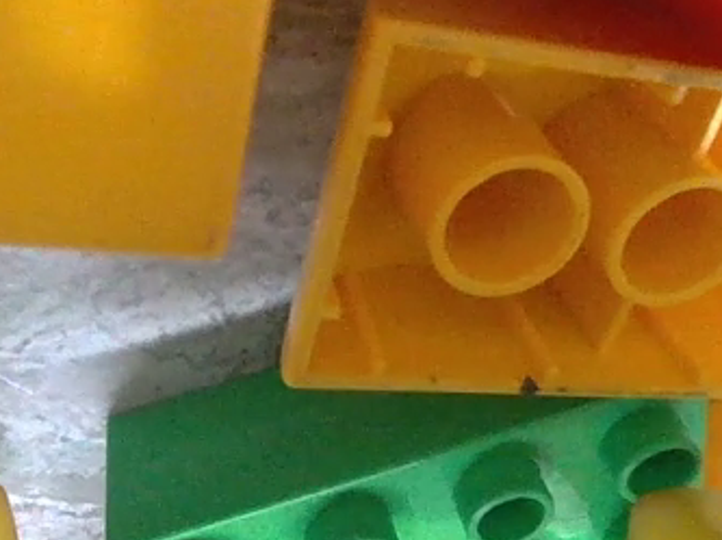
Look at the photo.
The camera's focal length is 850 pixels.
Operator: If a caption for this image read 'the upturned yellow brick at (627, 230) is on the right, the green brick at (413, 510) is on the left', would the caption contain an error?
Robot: no
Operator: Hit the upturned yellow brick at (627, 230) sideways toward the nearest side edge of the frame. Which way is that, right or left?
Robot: right
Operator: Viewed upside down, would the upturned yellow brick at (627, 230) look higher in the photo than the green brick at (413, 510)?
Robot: no
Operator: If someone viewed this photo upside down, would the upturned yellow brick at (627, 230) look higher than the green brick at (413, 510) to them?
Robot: no
